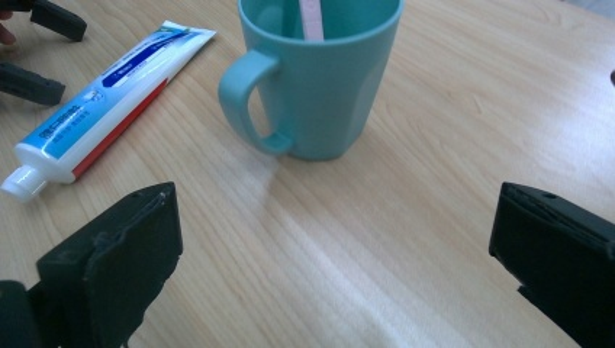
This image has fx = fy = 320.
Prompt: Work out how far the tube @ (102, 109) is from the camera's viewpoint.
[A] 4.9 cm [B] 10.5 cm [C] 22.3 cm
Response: [C]

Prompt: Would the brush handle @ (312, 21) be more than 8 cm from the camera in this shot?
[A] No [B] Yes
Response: [B]

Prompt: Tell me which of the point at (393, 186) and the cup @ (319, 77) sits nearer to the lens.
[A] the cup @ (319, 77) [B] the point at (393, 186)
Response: [A]

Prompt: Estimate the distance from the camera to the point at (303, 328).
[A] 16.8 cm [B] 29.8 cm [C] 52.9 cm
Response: [A]

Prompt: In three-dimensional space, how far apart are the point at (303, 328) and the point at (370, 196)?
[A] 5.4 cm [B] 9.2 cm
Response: [B]

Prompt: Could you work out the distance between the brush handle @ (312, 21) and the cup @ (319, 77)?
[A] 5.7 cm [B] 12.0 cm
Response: [A]

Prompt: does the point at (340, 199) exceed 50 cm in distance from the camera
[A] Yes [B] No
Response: [B]

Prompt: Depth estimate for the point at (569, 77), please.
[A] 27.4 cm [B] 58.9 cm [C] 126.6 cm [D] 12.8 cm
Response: [A]

